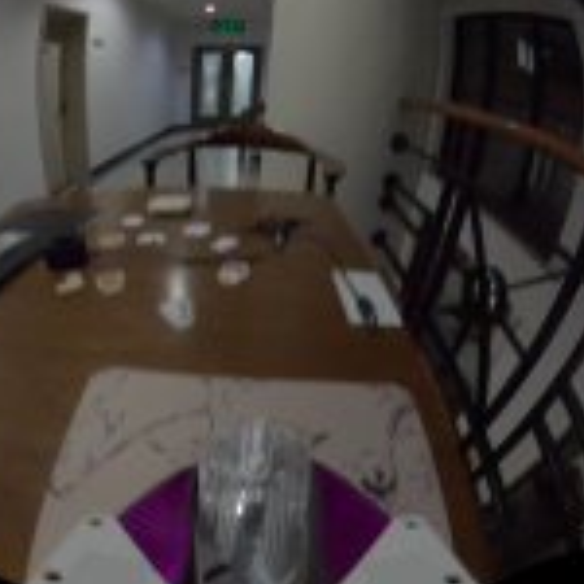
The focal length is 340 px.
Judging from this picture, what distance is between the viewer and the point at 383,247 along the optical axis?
1.612 m

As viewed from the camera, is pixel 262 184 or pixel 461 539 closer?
pixel 461 539

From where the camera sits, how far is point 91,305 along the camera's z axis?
1.025ft

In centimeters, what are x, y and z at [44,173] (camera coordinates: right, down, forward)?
(-216.9, -120.3, 235.5)

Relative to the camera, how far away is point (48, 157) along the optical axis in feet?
8.401

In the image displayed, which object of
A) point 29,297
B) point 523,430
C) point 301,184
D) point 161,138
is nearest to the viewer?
point 29,297

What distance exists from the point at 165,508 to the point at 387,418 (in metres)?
0.184

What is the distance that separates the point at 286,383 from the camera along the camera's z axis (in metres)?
0.262

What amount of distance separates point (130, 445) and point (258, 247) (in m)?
0.317

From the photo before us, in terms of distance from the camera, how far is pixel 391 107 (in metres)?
1.279

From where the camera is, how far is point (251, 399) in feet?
0.799

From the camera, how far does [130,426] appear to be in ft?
0.673

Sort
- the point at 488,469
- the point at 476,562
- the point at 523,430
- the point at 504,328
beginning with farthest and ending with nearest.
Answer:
the point at 504,328 → the point at 488,469 → the point at 523,430 → the point at 476,562

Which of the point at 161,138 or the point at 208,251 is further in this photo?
the point at 161,138

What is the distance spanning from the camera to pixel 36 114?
6.427 feet

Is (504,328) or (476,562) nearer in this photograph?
(476,562)

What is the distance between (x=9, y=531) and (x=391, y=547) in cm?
22.2

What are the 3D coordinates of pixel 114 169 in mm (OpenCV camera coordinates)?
(-2181, -1665, 3746)

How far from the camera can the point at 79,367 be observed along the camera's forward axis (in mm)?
242

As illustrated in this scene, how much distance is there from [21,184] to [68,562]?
3.055m

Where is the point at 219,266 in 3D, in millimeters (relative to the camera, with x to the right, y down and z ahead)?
(-85, -32, 403)

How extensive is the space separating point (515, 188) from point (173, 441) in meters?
4.894

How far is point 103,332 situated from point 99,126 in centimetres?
421.5
